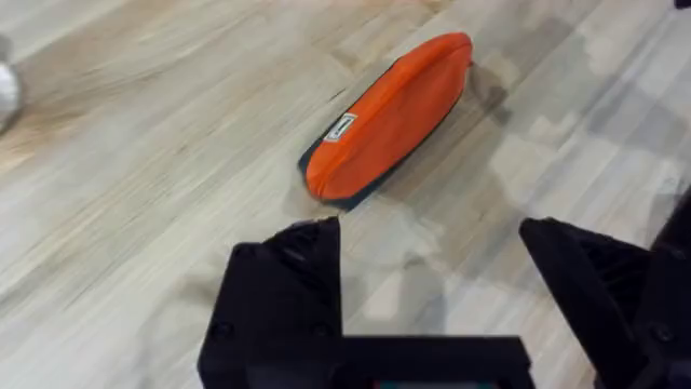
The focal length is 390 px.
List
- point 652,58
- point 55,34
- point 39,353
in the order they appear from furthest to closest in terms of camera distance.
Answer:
point 652,58, point 55,34, point 39,353

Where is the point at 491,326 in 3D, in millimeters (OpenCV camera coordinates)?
(153, 132, 403)

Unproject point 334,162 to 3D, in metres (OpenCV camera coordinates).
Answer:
(-0.007, -0.032, 0.352)

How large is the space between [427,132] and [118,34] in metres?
0.34

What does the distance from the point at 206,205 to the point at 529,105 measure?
400 millimetres

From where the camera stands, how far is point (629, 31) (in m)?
0.56

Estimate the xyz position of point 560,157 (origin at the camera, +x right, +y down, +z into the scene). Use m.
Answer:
(0.265, -0.050, 0.477)

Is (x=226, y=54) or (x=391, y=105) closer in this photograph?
(x=391, y=105)

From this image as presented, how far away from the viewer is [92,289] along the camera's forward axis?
1.149 ft

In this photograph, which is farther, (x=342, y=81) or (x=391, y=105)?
(x=342, y=81)

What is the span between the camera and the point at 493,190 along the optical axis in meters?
0.45

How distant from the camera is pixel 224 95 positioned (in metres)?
0.42

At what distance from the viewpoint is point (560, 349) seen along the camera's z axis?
409 millimetres

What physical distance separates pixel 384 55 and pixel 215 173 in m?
0.24

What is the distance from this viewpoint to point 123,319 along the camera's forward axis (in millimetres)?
348

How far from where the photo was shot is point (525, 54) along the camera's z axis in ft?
1.68

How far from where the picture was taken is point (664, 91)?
539 millimetres

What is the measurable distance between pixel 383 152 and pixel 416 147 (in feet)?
0.22

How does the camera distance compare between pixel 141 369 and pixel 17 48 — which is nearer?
pixel 141 369

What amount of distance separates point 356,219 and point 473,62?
0.26 meters

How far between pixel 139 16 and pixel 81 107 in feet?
0.39

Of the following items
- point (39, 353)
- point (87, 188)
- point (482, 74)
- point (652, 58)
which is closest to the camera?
point (39, 353)

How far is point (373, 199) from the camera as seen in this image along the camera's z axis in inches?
16.49
